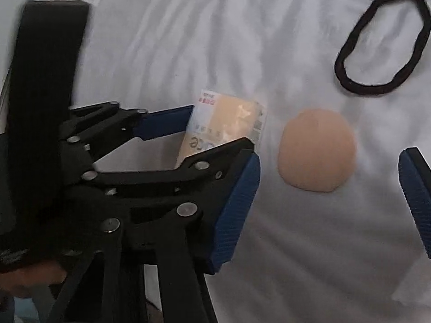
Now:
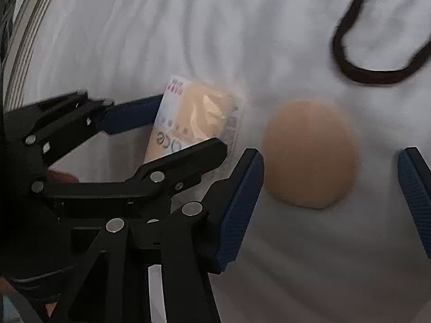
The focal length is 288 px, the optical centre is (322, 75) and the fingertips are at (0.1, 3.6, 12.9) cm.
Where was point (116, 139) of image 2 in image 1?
[149, 144]
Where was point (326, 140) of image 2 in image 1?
[332, 137]
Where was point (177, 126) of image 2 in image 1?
[209, 130]
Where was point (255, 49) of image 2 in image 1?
[273, 69]
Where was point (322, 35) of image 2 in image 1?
[328, 59]
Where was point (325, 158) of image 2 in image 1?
[331, 151]
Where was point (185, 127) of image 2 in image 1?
[217, 130]
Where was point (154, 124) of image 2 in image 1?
[187, 131]
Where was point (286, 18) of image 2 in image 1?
[299, 45]
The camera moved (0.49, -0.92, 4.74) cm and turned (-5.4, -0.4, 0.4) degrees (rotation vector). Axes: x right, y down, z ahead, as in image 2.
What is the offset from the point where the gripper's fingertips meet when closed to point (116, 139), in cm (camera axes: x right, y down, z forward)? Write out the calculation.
In image 1: (149, 144)
Lens distortion: too large to triangulate
Depth by eye ≈ 18.2 cm
Right of the camera ≈ -16.5 cm
Down from the camera ≈ 5.1 cm
Offset = (right, down, depth) - fingertips = (-16.5, 5.1, 18.2) - (0.1, 3.6, 12.9) = (-16.6, 1.5, 5.3) cm
Between the fingers? no
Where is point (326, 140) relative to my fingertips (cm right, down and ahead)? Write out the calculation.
In image 1: (332, 137)
Lens distortion: small
With the camera's turn undone = (332, 137) rotated by (5.4, 0.4, -0.4) degrees = (334, 109)
Shift in y = 109 - 140 = -31 px
Pixels from centre = 109 - 75 = 34 px
Depth = (focal length · move down - pixels from centre · move ahead) / shift = (288 · (-0.92) - 34 · 4.74) / (-31) = (-264.96 - 161.16) / (-31) = -426.12 / (-31) = 13.7 cm
Right of the camera = (x - centre x) · depth / focal length = (326 - 322) · 13.7 / 288 = 0.2 cm
Down from the camera = (y - centre y) · depth / focal length = (140 - 75) · 13.7 / 288 = 3.1 cm
Offset = (right, down, depth) - fingertips = (0.2, 3.1, 13.7) - (0.1, 3.6, 12.9) = (0.1, -0.5, 0.8) cm
Between the fingers? maybe
